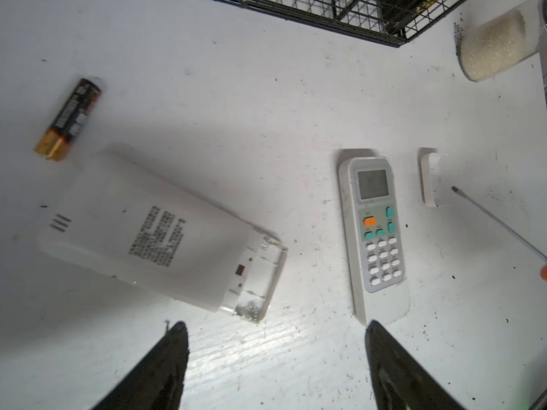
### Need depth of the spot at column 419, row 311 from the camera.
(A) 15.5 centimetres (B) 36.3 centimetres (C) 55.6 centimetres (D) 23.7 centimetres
D

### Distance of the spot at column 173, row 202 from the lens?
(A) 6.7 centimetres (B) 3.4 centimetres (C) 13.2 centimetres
C

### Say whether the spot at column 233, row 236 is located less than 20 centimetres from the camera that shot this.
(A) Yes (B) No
A

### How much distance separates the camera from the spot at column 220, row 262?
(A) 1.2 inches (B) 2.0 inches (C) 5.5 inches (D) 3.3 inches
C

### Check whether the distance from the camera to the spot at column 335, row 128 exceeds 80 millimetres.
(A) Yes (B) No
A

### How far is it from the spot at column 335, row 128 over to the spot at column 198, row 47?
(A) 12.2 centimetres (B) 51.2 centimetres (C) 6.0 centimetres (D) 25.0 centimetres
A

